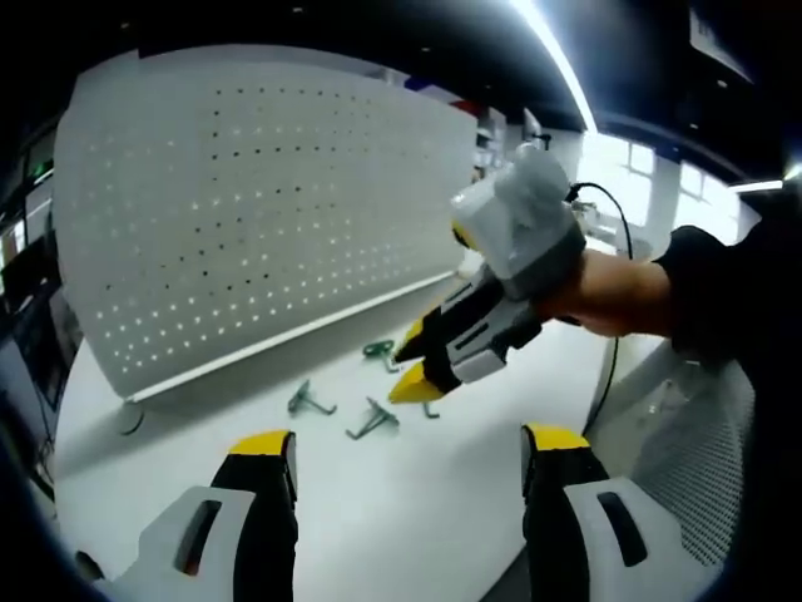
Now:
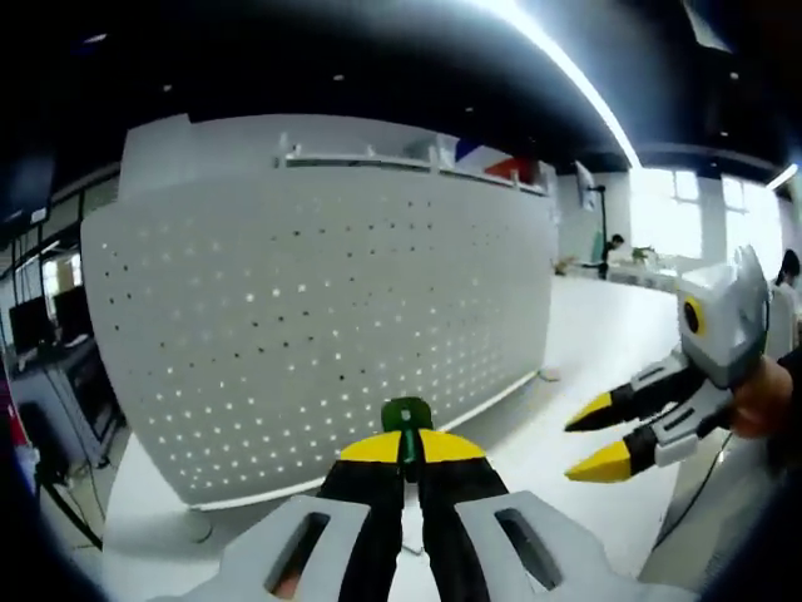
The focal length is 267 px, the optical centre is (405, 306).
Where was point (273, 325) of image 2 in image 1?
[209, 204]
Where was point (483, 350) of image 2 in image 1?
[397, 245]
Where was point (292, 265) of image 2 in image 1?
[229, 153]
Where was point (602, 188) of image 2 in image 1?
[547, 137]
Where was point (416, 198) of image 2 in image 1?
[340, 99]
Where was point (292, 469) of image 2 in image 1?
[220, 353]
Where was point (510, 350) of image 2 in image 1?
[425, 251]
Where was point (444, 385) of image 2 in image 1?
[357, 276]
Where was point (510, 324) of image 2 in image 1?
[425, 226]
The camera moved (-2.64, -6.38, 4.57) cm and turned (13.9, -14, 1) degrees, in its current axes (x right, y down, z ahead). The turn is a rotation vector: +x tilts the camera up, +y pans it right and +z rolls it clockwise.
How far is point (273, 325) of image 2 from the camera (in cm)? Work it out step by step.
Match in image 1: (209, 204)
Lens distortion: too large to triangulate
Depth ≈ 23.1 cm
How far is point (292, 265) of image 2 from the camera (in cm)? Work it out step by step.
Match in image 1: (229, 153)
Lens distortion: too large to triangulate
Depth ≈ 23.2 cm
